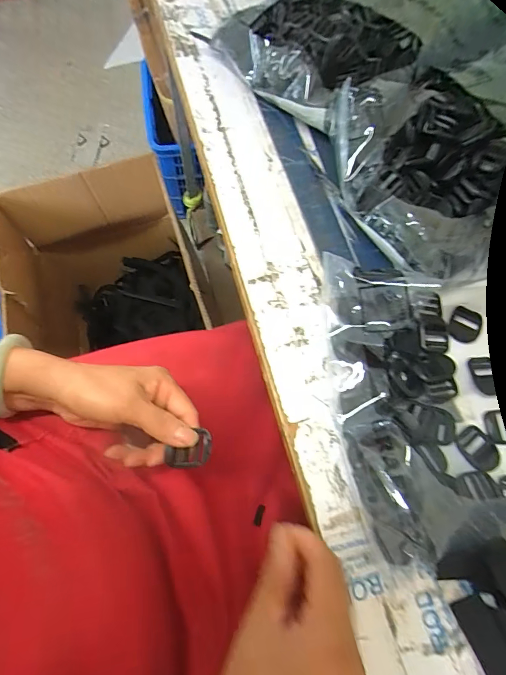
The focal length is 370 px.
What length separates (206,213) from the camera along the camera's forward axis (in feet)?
3.626

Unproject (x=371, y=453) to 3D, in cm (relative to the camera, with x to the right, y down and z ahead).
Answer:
(9.8, 9.6, 30.2)

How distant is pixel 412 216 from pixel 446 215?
1.40 inches

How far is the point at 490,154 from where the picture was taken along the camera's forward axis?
1.273 feet

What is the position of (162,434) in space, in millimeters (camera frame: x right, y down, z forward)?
(-71, 76, 287)

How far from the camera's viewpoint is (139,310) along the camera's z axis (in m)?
1.056

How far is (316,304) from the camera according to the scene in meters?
0.385

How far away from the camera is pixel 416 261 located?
34.5 centimetres

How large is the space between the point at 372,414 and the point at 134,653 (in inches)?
9.40

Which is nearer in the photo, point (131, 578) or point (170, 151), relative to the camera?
point (131, 578)

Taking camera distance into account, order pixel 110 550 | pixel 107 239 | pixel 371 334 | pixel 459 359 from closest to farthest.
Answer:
pixel 110 550 → pixel 371 334 → pixel 459 359 → pixel 107 239

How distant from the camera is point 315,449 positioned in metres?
0.328

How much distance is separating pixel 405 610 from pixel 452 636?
0.124 feet

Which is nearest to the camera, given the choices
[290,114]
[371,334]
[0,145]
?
[371,334]

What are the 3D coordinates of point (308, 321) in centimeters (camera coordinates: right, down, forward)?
(5.7, -1.6, 37.5)

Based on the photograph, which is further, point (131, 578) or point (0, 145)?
point (0, 145)

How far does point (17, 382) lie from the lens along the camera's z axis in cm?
28.9

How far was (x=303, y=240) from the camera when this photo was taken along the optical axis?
0.415m

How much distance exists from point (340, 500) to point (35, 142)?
1636 millimetres

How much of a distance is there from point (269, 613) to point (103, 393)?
0.187 m

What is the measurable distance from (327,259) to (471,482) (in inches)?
9.24

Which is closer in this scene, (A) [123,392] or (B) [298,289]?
(A) [123,392]

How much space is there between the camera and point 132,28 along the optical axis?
5.604 feet
